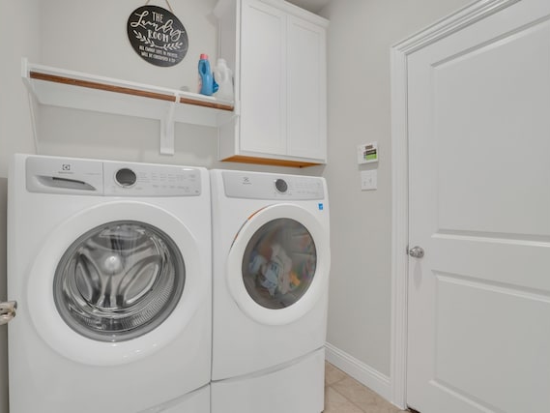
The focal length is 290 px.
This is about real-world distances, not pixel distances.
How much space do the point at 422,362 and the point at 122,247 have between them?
1.51 m

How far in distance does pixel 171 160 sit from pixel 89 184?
1025mm

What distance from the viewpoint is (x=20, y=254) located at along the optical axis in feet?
2.68

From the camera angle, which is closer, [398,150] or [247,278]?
[247,278]

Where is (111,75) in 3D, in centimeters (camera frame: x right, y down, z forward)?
(-98, -78, 171)

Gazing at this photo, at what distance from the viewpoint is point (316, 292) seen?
4.39 feet

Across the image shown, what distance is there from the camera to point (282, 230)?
52.1 inches

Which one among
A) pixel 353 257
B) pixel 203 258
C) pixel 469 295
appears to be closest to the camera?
pixel 203 258

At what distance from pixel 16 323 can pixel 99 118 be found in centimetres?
126

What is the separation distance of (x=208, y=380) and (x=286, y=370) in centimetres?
36

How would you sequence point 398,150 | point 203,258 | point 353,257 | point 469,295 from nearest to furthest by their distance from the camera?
point 203,258 < point 469,295 < point 398,150 < point 353,257

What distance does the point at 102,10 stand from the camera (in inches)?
66.2

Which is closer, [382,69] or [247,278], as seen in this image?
[247,278]

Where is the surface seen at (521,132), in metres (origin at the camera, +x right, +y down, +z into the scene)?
(0.97, -0.29, 1.16)

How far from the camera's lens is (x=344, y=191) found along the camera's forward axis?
1.93 m

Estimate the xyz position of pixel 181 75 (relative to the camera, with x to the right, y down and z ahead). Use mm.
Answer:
(-631, -875, 1925)

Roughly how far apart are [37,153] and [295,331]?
159 cm

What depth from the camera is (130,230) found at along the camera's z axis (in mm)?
1053

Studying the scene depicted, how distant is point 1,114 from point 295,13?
1.76m

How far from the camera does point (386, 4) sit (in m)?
1.67

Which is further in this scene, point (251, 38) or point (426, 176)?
point (251, 38)

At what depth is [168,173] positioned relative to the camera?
3.46ft

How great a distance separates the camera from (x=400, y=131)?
5.14 feet
